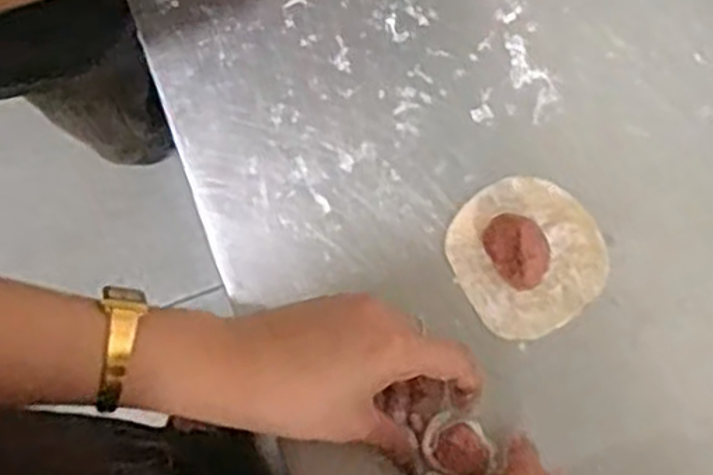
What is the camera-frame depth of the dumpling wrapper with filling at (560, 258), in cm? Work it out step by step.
Edges: (482, 189), (570, 325)
Actual span parallel to the image plane ≈ 8.6 cm
Span in pixels = √((570 - 482)² + (325 - 189)²) = 162 px
Focal length ≈ 920 px
Depth = focal length · actual span / span in pixels = 920 · 8.6 / 162 = 48.8 cm
